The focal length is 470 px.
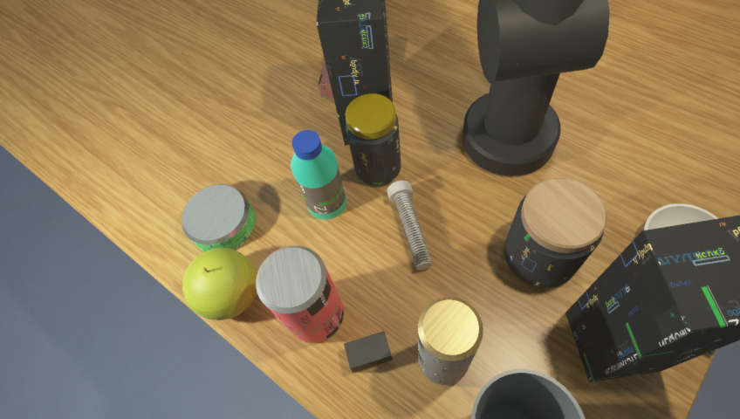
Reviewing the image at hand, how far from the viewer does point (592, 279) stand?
528mm

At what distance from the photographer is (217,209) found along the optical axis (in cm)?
57.6

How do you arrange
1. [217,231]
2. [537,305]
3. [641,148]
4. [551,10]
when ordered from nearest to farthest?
[551,10] < [537,305] < [217,231] < [641,148]

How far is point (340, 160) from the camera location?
2.092 ft

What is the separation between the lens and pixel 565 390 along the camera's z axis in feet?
1.221

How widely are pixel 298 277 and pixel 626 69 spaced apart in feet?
1.809

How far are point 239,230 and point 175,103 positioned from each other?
0.907ft

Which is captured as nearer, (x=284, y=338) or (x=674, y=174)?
(x=284, y=338)

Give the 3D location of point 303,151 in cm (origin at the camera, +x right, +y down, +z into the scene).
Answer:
(-6.9, -6.0, 48.9)

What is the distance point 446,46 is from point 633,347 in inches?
19.89

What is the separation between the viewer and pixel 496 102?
53.8 centimetres

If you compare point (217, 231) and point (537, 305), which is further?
point (217, 231)

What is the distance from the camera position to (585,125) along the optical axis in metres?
0.628

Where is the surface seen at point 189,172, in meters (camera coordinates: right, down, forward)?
(-0.248, -0.051, 0.651)

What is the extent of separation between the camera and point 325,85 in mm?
667

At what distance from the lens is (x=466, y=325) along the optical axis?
1.261 ft

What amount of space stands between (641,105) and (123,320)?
1.288 meters

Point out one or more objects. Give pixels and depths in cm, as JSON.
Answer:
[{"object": "block", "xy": [367, 352], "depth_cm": 49.0}, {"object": "bottle", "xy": [318, 175], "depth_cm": 51.3}, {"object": "can", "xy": [448, 339], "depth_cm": 38.0}, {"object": "jar", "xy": [373, 139], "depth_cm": 52.7}]
